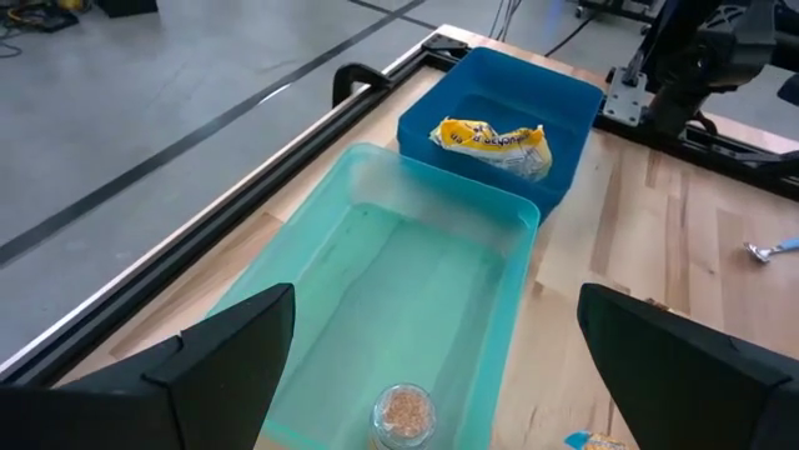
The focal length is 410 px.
> sideways and vertical correction to aim the gripper at the small jar? No need to be exact.
Just 0.01 meters to the left and 0.12 meters down.
> What's the camera depth reading for the small jar? No need to be exact.
Roughly 0.23 meters.
> How much left-right adjustment before the fingers are lined up with the yellow packet at <514, 150>? No need to be exact.
Something like 0.10 meters to the right.
> The teal bin at <401, 249> — depth? No need to be exact.
It's roughly 0.39 meters from the lens.
> How much more must the gripper move forward for its fingers to be level with the yellow packet at <514, 150>? No need to be exact.
I'd say 0.30 meters.
